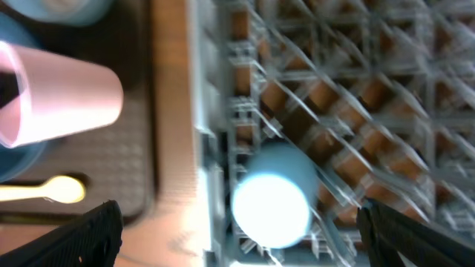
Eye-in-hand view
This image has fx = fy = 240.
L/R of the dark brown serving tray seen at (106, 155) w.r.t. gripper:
left
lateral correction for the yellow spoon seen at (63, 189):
left 8.7 in
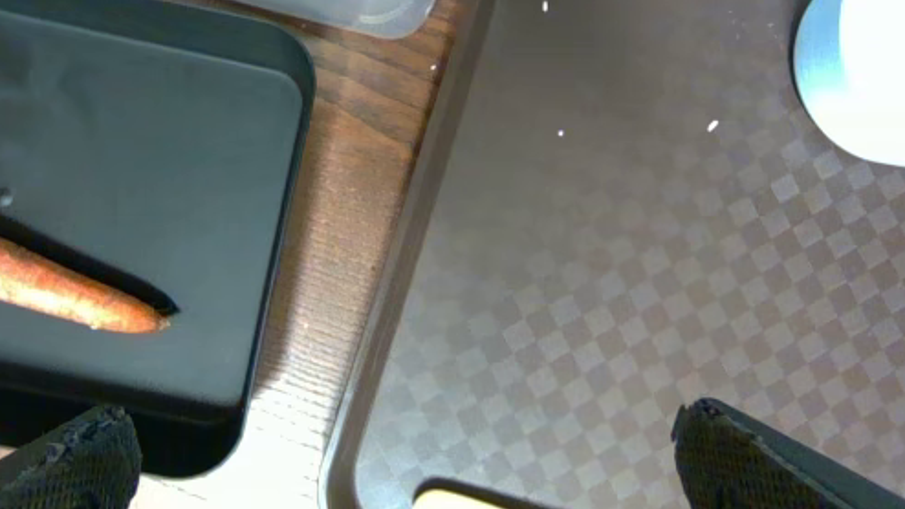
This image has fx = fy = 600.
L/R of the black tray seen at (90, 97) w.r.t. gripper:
left
